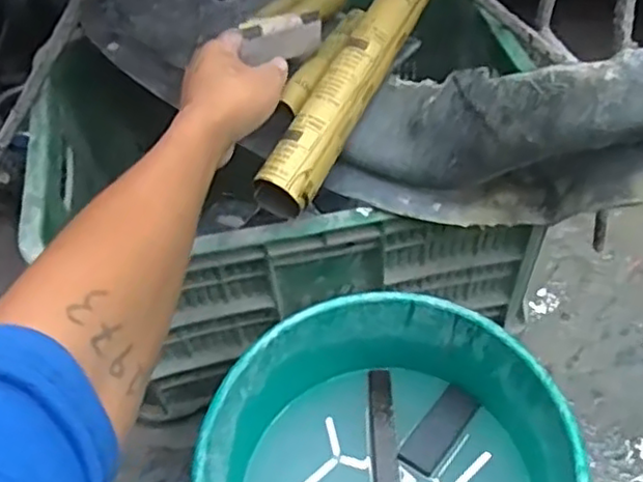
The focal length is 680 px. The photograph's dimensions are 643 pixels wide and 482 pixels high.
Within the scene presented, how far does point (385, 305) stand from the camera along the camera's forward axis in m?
0.571

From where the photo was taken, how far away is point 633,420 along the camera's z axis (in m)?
0.730

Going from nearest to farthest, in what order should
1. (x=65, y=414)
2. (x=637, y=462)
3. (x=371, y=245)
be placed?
(x=65, y=414)
(x=371, y=245)
(x=637, y=462)

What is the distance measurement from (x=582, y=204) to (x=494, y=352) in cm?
14.8

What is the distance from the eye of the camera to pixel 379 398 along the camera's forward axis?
619mm

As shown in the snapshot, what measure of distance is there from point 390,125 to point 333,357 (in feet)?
0.690

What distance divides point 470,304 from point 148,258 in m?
0.466

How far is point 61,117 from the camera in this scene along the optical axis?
727mm

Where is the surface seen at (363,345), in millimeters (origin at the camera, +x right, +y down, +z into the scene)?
(38, 94, 613)

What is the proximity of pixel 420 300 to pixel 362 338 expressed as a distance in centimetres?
7.0

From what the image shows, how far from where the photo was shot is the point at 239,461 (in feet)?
1.844

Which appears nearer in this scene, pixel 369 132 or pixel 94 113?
pixel 369 132

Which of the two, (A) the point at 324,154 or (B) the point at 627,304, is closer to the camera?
(A) the point at 324,154

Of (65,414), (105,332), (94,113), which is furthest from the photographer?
(94,113)

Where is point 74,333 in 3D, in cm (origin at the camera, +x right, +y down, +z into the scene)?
(-10.3, 3.9, 28.8)

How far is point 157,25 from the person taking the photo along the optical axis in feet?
2.291

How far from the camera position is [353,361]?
628 millimetres

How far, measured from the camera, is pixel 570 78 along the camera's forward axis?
439 mm

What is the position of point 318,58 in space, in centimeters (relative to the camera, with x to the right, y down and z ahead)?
(-0.2, -16.2, 60.3)

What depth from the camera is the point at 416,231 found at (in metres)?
0.613

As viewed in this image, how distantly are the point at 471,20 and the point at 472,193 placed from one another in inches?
12.50

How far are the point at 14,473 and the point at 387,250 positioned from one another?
0.432 m

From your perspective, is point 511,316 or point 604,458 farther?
point 511,316
